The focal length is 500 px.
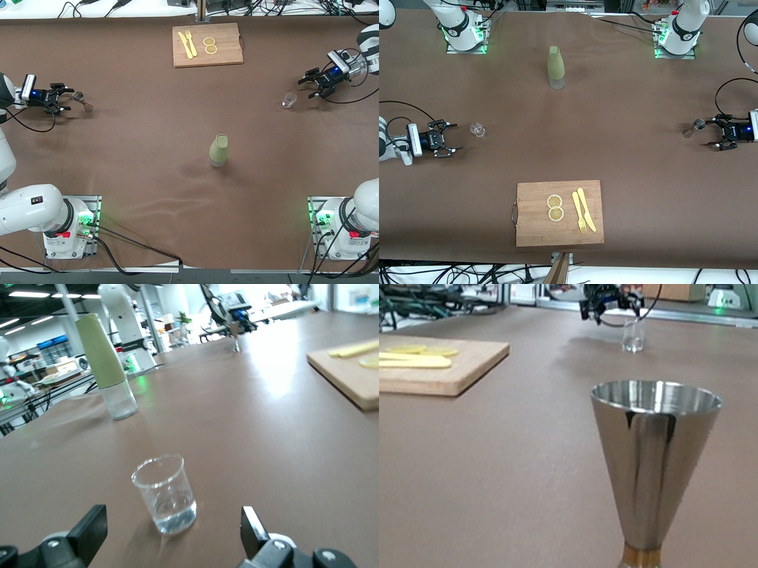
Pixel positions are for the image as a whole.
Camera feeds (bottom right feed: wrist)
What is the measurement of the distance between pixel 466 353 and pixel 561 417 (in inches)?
11.94

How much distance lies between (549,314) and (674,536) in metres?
1.49

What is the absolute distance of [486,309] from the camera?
177.8cm

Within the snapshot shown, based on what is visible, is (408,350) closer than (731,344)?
Yes

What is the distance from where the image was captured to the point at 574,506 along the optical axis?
34.8cm

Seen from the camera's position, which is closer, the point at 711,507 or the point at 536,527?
the point at 536,527

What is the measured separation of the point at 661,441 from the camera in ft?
0.53

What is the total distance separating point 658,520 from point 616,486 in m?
0.02

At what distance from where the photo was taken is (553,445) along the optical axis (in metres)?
0.47

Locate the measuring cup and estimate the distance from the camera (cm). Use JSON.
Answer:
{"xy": [648, 536], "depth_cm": 18.5}

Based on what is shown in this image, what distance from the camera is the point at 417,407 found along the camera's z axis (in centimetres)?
55.3

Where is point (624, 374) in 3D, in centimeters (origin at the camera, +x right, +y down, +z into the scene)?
(9.2, -8.4, 80.3)

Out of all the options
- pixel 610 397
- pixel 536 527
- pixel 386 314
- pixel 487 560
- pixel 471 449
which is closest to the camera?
pixel 610 397

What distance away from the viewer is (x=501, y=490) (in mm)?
366

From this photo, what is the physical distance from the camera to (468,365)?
70.1cm

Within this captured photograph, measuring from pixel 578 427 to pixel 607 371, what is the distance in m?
0.30

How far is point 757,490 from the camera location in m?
0.38

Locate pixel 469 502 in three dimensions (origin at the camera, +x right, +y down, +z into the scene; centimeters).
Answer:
(-6.6, 5.1, 34.9)
